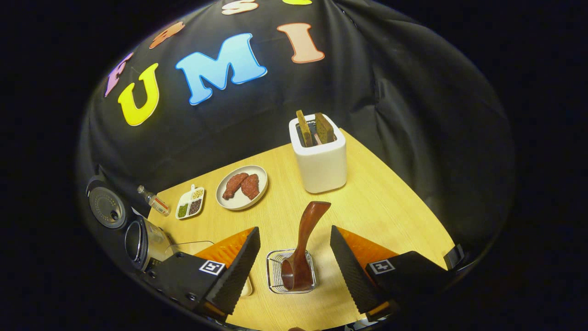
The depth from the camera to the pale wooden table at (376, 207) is 316 millimeters.
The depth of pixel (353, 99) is 642 millimeters.
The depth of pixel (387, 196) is 327 millimeters.
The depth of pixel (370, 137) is 744 millimeters.
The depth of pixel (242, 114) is 565 millimeters.
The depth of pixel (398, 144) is 638 millimeters.
